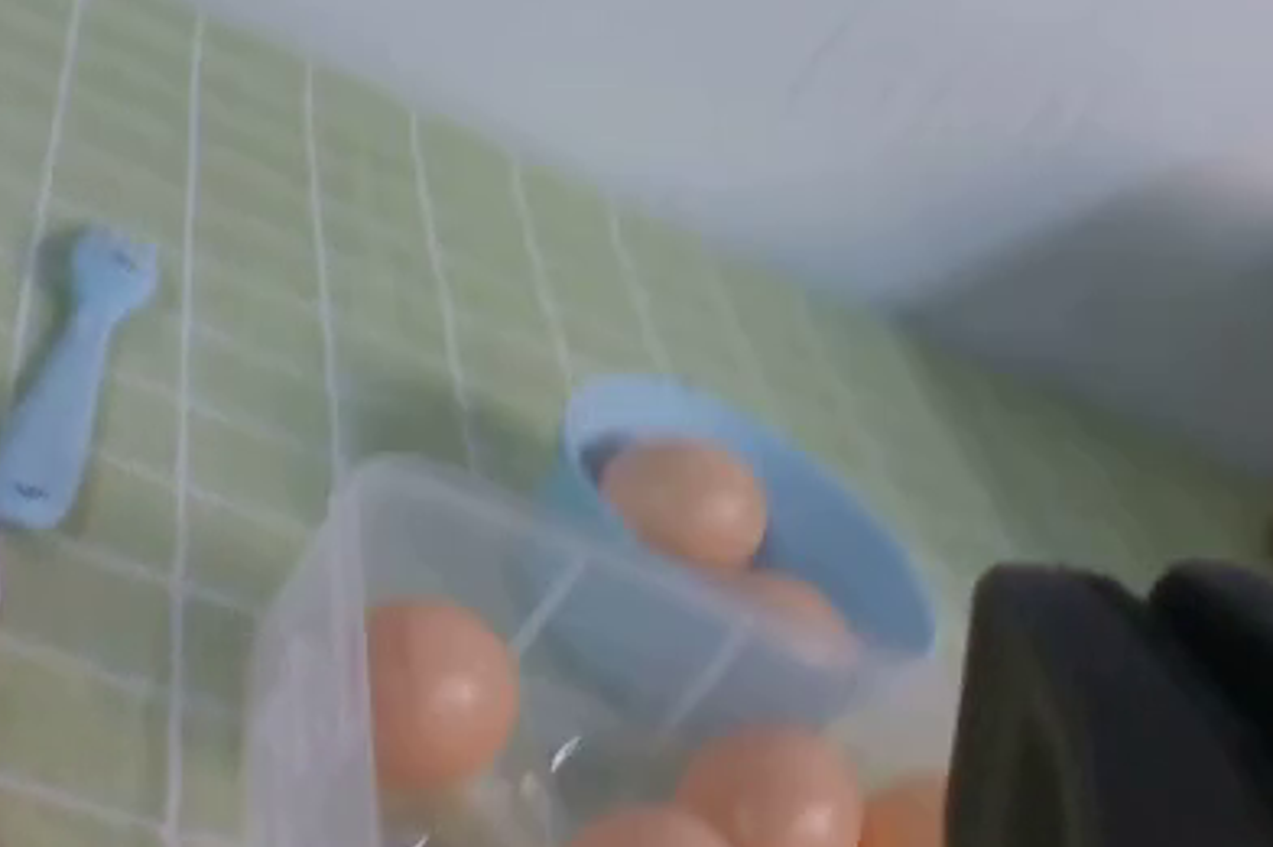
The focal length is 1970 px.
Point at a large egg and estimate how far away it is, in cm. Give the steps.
Pixel: (690, 498)
Endpoints: (611, 460), (762, 536)
Apparent size = sqrt((762 - 611)^2 + (536 - 460)^2) = 169 px
Real size ≈ 4.7 cm
Depth = focal length * real size / apparent size = 1970 * 4.7 / 169 = 54.8 cm
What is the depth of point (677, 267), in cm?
81.1
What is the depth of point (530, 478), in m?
0.60
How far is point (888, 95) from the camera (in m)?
0.82
